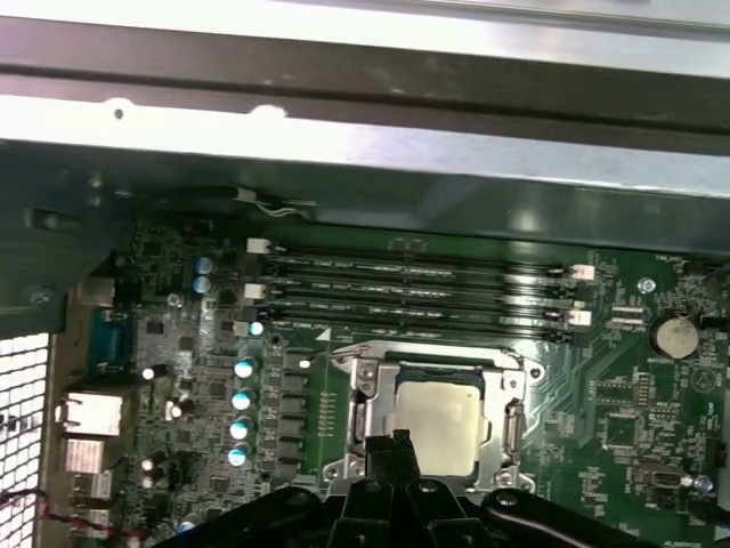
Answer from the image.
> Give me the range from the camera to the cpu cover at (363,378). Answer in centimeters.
It's roughly 21.1 centimeters from the lens.
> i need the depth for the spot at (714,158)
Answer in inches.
It's roughly 2.8 inches from the lens.
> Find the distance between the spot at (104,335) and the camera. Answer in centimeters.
Approximately 20.7 centimeters.
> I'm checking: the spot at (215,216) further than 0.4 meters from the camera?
no
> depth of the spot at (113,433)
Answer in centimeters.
18.7 centimeters.
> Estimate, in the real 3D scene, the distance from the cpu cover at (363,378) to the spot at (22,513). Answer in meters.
Around 0.143 meters.
